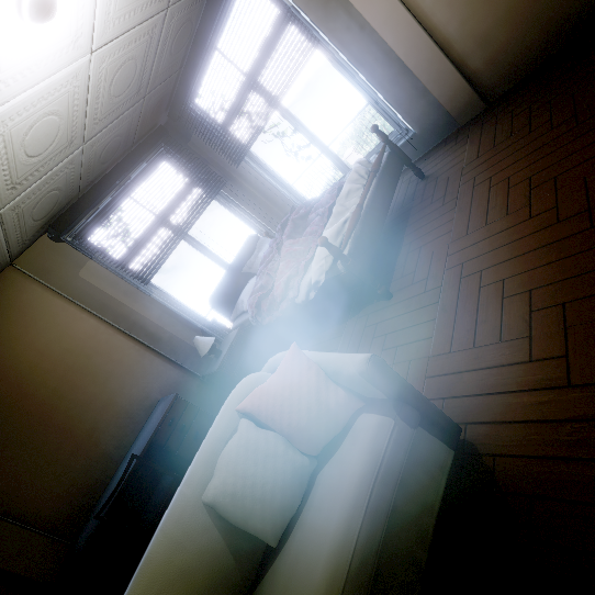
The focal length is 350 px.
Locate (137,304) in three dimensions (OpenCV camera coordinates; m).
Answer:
(-1.88, 0.09, 4.07)

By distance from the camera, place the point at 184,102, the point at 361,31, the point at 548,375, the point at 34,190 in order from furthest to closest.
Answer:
the point at 184,102
the point at 361,31
the point at 34,190
the point at 548,375

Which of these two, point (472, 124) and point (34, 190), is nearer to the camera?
point (34, 190)

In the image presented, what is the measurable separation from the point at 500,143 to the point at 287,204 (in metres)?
3.19

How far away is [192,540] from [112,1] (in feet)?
10.5

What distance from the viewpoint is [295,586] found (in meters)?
1.25

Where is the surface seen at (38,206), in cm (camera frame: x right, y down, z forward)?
(-243, -85, 326)

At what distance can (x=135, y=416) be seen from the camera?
12.1 ft

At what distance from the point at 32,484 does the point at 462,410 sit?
365 cm

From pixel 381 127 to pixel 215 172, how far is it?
18.6m

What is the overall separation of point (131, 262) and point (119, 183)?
99 centimetres

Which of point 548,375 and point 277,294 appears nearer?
point 548,375

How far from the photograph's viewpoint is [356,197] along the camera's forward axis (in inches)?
127

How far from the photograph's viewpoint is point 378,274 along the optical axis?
10.8 feet

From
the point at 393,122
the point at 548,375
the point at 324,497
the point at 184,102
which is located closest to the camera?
the point at 324,497

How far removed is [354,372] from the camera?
1456 millimetres

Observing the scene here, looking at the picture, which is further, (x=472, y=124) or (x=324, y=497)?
(x=472, y=124)

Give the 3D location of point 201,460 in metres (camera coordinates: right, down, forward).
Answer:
(-0.44, 0.75, 1.60)

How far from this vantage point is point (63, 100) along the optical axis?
8.32ft

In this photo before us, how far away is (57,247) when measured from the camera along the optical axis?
3.80 metres

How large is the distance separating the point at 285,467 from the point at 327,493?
200mm

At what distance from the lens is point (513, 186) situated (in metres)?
2.47

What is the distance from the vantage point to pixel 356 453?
1416 millimetres
